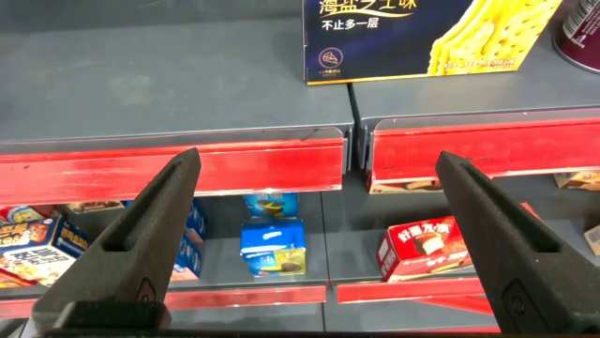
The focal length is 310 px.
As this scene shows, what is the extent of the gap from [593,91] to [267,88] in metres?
0.23

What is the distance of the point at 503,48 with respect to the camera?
0.21 metres

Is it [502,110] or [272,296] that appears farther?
[272,296]

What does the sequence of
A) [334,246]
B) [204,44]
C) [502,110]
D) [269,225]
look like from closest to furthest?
[502,110]
[204,44]
[269,225]
[334,246]

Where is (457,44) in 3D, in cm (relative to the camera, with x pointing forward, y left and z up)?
(20.6, -10.7, 8.3)

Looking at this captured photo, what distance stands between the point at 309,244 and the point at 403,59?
1.414 ft

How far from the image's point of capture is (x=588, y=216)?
584 millimetres

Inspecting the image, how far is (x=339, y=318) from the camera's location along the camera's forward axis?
581 mm

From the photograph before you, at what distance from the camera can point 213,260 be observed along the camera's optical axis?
56.3 centimetres

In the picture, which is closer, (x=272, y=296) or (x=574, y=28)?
(x=574, y=28)

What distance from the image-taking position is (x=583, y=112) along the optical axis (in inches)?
7.95

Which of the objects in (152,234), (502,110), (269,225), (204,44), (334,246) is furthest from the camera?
(334,246)

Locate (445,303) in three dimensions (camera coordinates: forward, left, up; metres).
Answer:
(0.578, -0.280, -0.258)

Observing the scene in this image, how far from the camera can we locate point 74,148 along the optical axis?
0.21m

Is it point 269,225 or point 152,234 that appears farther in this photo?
point 269,225

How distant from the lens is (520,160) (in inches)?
8.44

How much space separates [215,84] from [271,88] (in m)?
0.04

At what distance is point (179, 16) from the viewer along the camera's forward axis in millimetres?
288

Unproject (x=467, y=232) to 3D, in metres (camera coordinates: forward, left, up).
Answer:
(0.103, -0.057, -0.022)

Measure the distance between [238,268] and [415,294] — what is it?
1.045 ft

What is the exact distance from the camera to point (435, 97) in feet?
0.70

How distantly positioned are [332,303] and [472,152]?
1.547 ft

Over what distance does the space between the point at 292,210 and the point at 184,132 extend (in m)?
0.38
